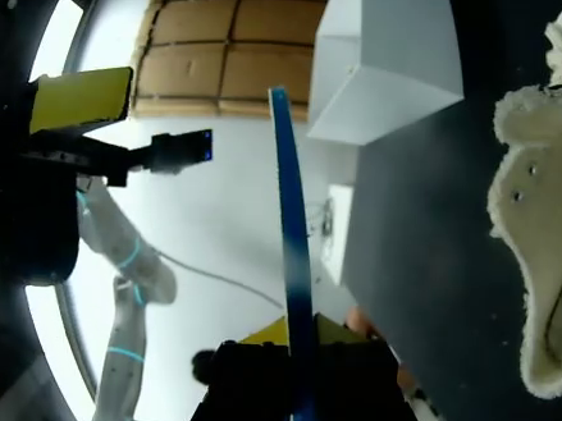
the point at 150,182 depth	1.48m
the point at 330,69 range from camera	0.59m
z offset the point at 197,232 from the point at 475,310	1.31m
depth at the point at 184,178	1.48m
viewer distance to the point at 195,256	1.54m
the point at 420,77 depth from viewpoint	0.25m
